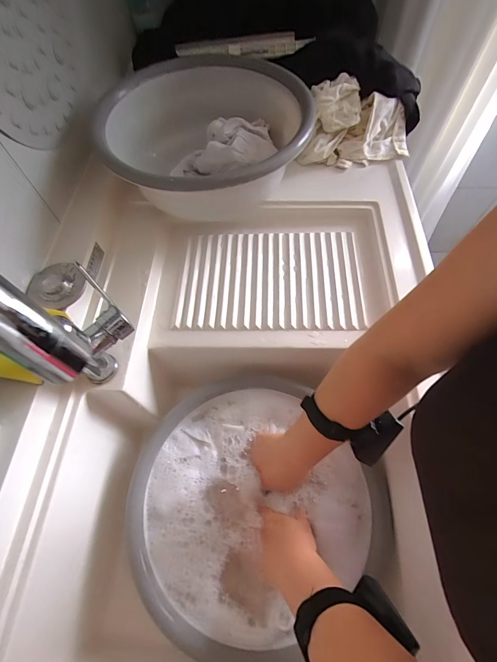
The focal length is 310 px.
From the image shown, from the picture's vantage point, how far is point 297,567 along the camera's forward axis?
35.8 centimetres

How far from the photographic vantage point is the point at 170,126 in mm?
697

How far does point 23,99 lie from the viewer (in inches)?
17.71

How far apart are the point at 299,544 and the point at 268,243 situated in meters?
0.502

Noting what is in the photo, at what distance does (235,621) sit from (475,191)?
160.3cm

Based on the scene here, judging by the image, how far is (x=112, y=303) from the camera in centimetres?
41.2

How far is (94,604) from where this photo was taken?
0.492m

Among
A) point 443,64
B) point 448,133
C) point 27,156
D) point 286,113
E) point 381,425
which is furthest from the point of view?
point 448,133

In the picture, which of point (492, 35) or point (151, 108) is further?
point (492, 35)

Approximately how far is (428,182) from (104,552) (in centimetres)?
141.4

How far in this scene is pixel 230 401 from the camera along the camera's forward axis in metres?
0.547

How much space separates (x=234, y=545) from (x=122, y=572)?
238mm

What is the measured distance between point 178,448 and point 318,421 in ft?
0.826

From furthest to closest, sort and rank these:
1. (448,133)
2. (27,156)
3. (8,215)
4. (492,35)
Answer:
(448,133), (492,35), (8,215), (27,156)

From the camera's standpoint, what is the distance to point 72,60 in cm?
55.8

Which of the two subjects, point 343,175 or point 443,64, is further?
point 443,64

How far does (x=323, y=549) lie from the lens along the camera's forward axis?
1.484ft

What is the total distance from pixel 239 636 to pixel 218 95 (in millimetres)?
899

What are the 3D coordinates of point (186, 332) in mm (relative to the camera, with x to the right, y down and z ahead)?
(-105, 3, 531)

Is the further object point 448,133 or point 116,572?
point 448,133

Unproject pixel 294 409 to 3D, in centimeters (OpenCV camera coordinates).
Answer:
(7.9, 13.3, 52.9)

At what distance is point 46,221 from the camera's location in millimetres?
523

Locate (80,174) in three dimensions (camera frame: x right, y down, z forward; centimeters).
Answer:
(-31.6, -29.5, 58.7)
